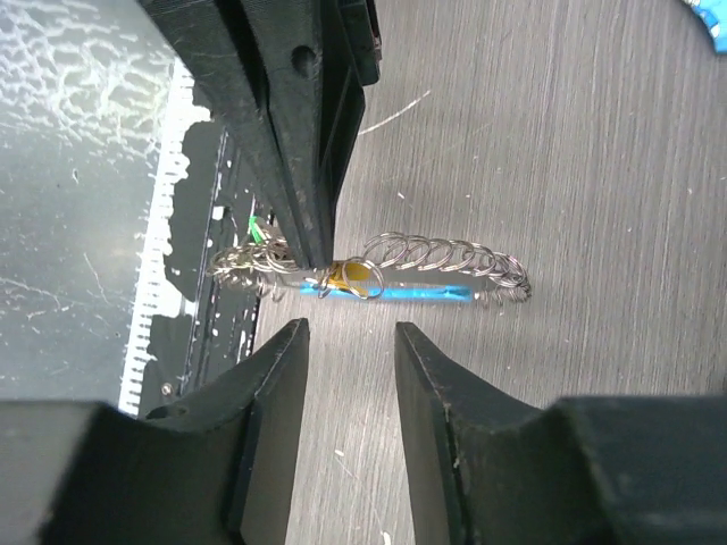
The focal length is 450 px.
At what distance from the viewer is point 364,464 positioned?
0.389m

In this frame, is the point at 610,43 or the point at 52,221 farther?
the point at 52,221

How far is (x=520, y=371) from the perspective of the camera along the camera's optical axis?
368 mm

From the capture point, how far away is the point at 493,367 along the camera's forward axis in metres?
0.373

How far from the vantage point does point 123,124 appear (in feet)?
1.489

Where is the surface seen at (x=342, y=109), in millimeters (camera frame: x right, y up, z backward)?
(-6, 67, -179)

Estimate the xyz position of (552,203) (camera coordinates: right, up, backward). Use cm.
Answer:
(16.3, 6.2, -37.1)

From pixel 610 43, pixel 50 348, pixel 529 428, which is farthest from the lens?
pixel 50 348

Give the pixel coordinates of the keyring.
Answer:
(454, 257)

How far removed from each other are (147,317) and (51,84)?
277 mm

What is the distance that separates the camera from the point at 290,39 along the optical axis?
0.414 ft

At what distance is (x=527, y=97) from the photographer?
380 mm

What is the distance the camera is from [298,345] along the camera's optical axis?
0.416 ft

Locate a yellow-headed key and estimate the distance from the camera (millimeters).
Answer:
[357,275], 191 millimeters

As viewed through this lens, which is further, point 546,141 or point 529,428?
point 546,141

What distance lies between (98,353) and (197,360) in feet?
0.362

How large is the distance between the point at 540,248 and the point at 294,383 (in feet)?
1.004

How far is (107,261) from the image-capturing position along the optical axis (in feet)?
1.472

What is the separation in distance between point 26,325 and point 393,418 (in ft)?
1.290
